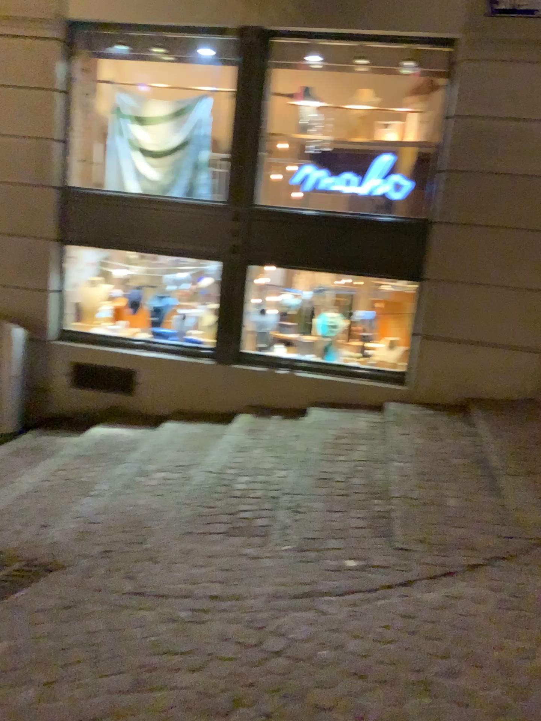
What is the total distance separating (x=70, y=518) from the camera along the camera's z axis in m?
3.41

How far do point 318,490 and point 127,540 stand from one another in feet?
3.82

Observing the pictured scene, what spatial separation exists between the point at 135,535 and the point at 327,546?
40.0 inches

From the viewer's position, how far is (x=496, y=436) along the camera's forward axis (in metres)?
4.25

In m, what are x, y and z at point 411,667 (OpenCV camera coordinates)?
(0.48, 1.07, 2.04)

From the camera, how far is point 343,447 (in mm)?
4297

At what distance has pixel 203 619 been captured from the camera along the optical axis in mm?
2391

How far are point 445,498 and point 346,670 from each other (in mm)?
1541

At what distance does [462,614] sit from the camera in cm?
235

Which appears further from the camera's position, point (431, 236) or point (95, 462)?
point (431, 236)

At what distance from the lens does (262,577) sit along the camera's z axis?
2701mm

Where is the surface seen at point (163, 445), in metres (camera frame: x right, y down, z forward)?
(-0.82, 0.72, 4.66)

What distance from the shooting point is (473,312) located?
16.2ft

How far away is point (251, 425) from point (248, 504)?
149 cm

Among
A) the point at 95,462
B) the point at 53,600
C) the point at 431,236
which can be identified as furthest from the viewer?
the point at 431,236

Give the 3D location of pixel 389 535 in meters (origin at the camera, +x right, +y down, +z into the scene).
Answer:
(0.60, 0.92, 3.02)

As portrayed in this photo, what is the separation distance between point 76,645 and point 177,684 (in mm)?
484

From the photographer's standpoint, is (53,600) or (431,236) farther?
(431,236)

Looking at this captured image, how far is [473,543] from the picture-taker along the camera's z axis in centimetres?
290

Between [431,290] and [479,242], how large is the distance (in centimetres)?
53

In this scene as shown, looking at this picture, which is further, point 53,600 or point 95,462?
point 95,462

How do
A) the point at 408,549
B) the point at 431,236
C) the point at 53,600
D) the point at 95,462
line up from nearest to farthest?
the point at 53,600, the point at 408,549, the point at 95,462, the point at 431,236

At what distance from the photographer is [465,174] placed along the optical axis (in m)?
4.88
